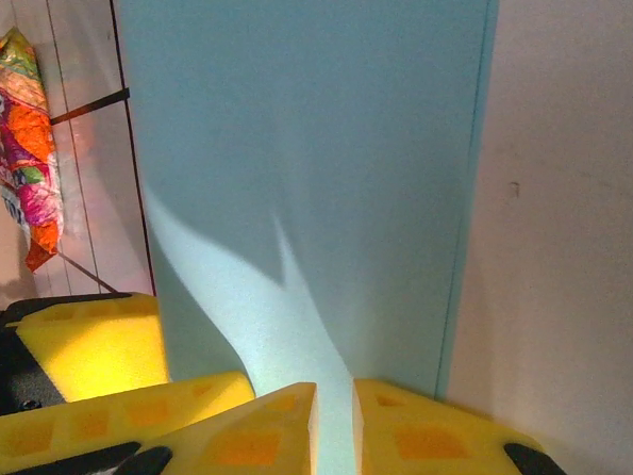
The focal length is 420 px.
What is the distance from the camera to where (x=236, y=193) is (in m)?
0.11

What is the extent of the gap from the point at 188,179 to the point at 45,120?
21.7 cm

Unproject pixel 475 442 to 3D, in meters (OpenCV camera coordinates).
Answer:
(0.024, 0.031, 0.062)

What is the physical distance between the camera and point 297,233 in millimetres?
99

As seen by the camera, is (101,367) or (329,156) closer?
(329,156)

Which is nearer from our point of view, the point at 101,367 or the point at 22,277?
the point at 101,367

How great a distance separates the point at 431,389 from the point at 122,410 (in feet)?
0.24

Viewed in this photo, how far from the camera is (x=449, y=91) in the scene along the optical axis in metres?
0.07

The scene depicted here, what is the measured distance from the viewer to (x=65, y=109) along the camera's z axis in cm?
24.8

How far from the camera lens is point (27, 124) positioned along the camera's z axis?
0.875 feet

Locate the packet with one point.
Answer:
(22, 147)

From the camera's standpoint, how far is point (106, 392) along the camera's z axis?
14.8cm

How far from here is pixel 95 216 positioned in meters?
0.24

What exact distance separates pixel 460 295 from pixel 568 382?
0.81 inches

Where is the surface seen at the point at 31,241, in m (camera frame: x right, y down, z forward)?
(-0.209, 0.003, 0.310)

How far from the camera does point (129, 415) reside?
0.321ft

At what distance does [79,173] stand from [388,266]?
23.4cm

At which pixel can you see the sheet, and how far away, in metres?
(305, 147), 0.091 metres

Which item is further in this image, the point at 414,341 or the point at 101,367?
the point at 101,367
